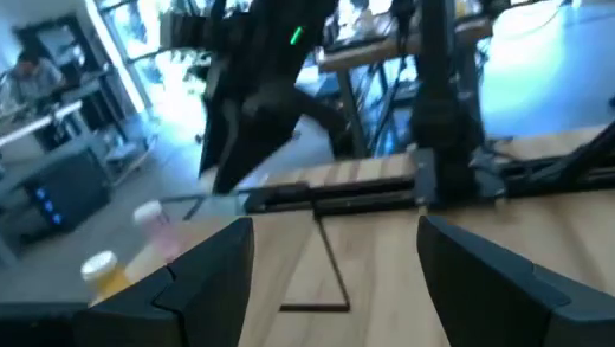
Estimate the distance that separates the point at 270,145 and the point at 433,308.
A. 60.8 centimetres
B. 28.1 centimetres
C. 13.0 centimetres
B
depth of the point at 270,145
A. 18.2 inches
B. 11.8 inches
B
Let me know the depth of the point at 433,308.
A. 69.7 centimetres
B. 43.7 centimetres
B
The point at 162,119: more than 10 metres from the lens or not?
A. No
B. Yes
A
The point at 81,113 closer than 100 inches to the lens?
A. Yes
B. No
B
